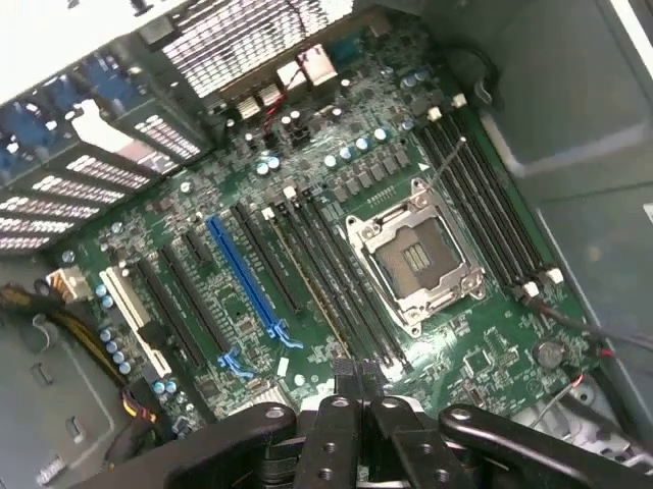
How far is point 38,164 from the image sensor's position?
18.5 cm

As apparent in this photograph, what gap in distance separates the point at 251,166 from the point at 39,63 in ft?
0.525

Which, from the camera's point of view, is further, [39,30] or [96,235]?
[96,235]

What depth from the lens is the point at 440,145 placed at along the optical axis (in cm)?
29.4

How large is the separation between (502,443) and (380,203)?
222mm

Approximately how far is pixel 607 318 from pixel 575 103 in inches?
6.38

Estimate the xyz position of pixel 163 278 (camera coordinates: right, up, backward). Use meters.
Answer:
(-0.119, -0.021, -0.296)

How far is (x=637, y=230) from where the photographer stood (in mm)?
215

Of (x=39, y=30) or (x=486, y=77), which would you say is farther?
(x=486, y=77)

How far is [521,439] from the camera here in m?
0.090

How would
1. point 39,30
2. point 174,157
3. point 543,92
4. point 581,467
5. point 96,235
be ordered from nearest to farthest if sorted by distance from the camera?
1. point 581,467
2. point 39,30
3. point 543,92
4. point 174,157
5. point 96,235

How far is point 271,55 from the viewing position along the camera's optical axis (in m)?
0.254

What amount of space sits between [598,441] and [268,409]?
1.121 feet

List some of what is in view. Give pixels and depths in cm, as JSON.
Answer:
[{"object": "CPU socket", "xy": [417, 260], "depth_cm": 29.8}, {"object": "motherboard", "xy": [205, 307], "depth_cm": 29.3}]

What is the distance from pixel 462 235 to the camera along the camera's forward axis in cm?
30.0

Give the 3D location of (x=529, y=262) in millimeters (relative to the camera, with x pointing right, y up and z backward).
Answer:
(152, -10, -298)

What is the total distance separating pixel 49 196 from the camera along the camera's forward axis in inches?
8.59

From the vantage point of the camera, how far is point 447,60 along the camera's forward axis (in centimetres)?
29.4
